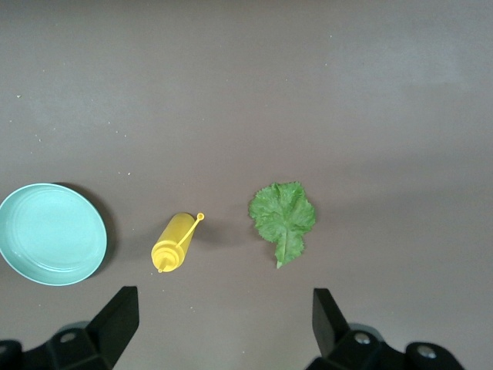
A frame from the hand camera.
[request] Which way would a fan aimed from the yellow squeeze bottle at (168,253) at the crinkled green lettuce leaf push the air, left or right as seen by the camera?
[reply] Right.
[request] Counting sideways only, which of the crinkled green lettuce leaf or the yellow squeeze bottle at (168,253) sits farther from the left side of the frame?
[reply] The crinkled green lettuce leaf.
